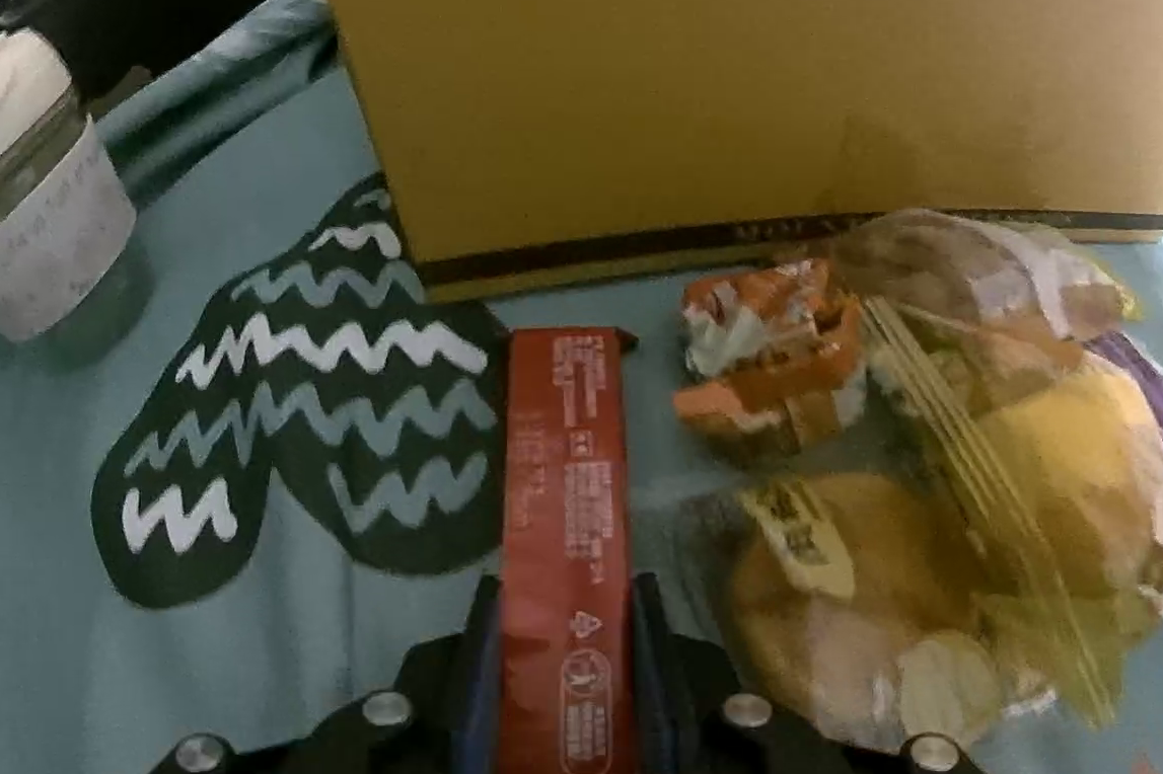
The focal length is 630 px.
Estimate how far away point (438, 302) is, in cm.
17.6
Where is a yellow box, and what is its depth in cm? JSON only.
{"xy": [768, 95], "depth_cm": 12.6}
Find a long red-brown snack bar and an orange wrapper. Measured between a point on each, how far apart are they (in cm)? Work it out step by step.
Long red-brown snack bar: at (565, 521), depth ≈ 12.5 cm
Orange wrapper: at (778, 369), depth ≈ 12.6 cm
Difference across the image ≈ 5.5 cm
Depth difference = 12.6 - 12.5 = 0.1 cm
Distance = √(difference across the image² + depth difference²) = √(5.5² + 0.1²) = 5.5 cm
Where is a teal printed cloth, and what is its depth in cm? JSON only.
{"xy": [58, 703], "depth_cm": 11.9}
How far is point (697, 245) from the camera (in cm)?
16.8
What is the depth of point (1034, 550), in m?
0.078
